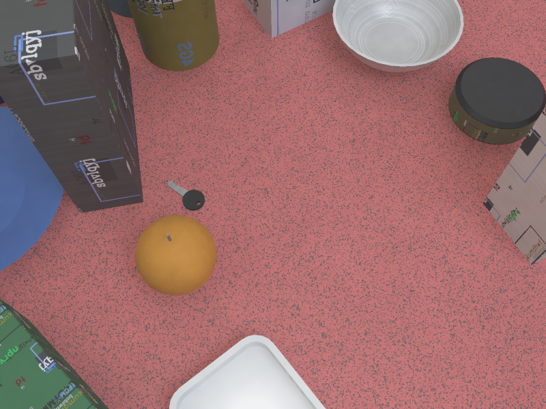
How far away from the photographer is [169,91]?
0.609 metres

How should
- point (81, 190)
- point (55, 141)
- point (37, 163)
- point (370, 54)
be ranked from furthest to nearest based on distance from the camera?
point (370, 54)
point (37, 163)
point (81, 190)
point (55, 141)

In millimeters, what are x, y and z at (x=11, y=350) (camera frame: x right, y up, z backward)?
(-185, -103, -418)

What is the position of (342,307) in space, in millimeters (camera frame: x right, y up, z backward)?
(59, -87, -500)

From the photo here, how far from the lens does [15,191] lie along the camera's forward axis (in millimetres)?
552

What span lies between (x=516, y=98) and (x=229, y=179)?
0.921 feet

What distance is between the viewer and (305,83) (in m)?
0.611

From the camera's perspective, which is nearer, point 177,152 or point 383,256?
point 383,256

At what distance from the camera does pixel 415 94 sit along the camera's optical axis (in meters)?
0.602

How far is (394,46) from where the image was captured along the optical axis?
62.7 centimetres

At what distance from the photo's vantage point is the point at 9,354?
0.417 metres

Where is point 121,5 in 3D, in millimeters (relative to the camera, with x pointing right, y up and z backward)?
(-164, 216, -642)

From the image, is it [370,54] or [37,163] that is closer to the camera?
[37,163]

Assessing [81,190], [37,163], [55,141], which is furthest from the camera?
[37,163]

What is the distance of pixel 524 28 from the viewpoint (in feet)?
2.103

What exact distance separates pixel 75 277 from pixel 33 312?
4.4 cm

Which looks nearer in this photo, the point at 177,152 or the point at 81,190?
the point at 81,190

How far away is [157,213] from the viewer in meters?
0.544

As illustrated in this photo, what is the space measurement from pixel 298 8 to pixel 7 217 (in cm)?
35.8

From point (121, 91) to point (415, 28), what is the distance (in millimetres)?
320

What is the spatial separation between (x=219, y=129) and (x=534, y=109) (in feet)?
0.978

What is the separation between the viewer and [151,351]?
1.593 ft

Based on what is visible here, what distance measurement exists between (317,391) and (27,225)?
291 mm
